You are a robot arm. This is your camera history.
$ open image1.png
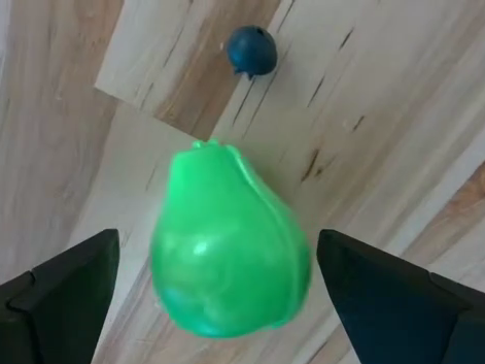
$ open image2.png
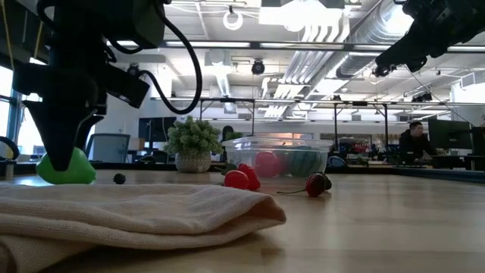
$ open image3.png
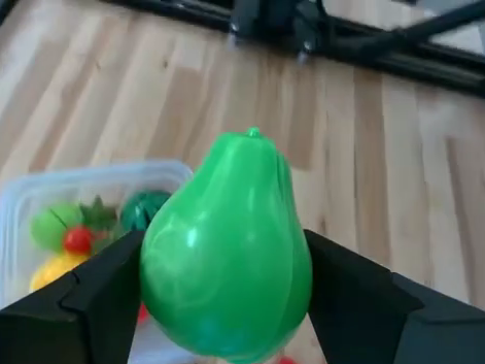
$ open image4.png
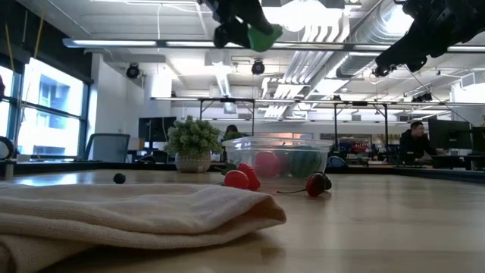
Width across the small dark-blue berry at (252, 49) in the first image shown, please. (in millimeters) about 14 mm
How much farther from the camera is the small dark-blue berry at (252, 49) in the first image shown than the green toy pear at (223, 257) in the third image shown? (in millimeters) 21 mm
